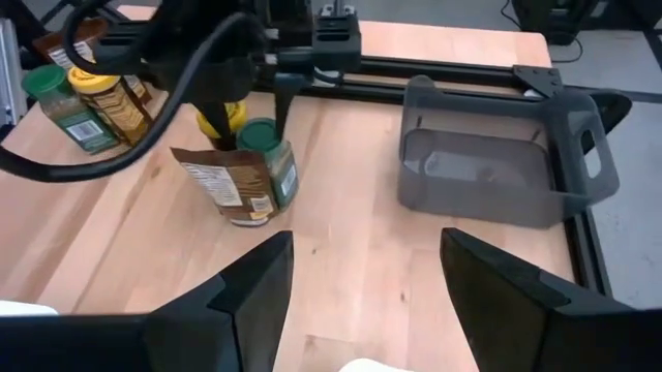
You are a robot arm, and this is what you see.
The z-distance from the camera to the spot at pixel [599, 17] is 1879 mm.
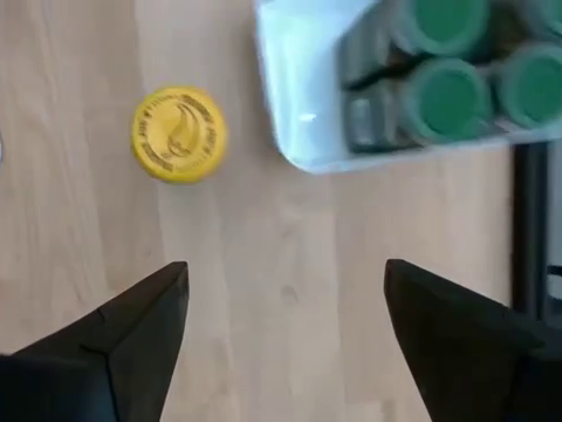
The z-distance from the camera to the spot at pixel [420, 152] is 244 mm.
